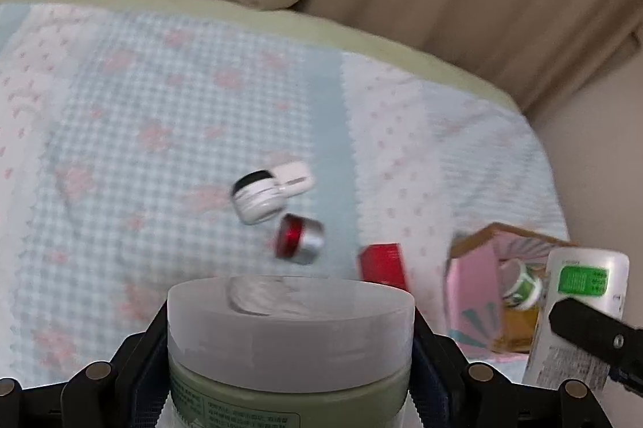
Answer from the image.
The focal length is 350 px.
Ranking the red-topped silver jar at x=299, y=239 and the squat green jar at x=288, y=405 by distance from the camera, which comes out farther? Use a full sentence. Comparing the red-topped silver jar at x=299, y=239 with the squat green jar at x=288, y=405, the object at greater depth is the red-topped silver jar.
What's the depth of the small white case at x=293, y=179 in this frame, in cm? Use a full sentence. Measured from the camera, the small white case at x=293, y=179 is 43.8 cm away.
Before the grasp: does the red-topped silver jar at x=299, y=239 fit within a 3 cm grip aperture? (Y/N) N
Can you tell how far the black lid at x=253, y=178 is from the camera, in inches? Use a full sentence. Along the camera's viewing axis, the black lid at x=253, y=178 is 15.1 in out.
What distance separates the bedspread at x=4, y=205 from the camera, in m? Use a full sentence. Relative to the camera, the bedspread at x=4, y=205 sits at a depth of 0.311 m.
